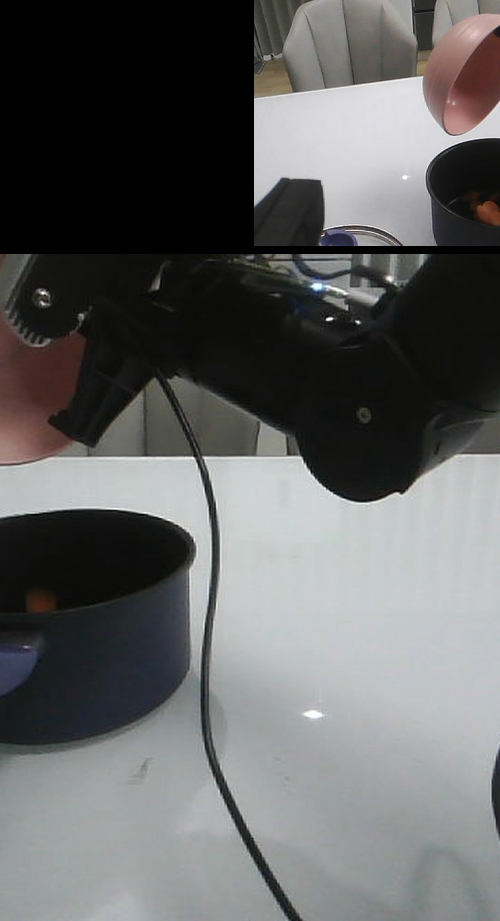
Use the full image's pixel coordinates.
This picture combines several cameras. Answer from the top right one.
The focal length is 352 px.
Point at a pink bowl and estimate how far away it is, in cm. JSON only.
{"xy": [469, 74], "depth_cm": 41.2}
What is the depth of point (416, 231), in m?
0.452
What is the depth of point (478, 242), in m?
0.347
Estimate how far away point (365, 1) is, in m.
1.350
